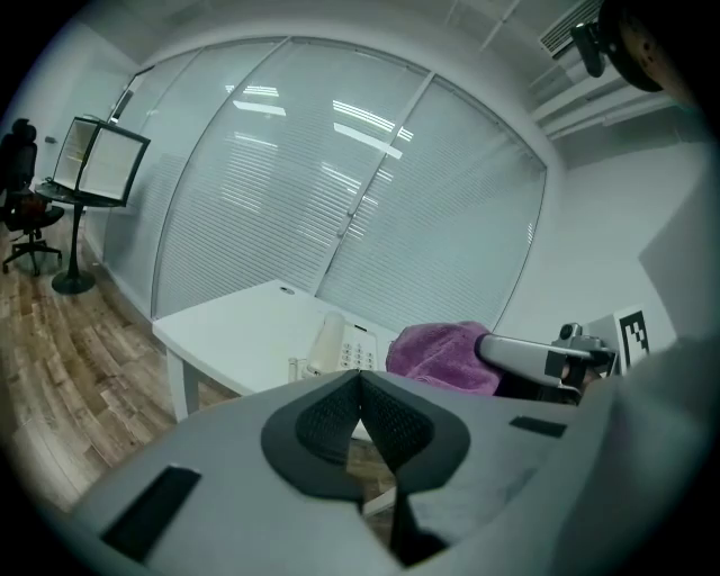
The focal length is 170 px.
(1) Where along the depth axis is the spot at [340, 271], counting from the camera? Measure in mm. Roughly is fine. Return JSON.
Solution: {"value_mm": 816}
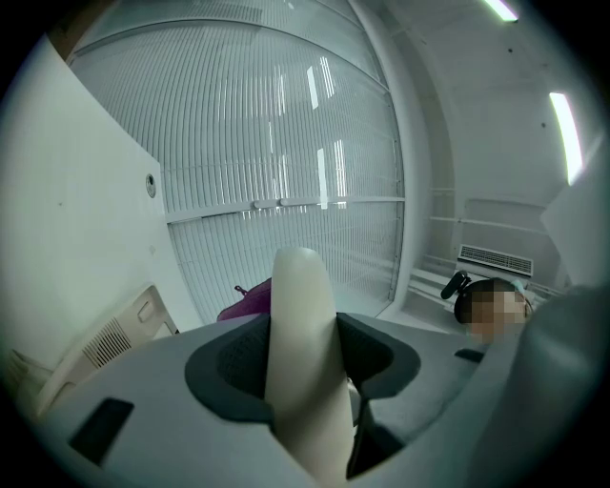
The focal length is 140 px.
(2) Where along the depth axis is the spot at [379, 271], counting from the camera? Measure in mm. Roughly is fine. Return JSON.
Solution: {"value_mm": 1153}
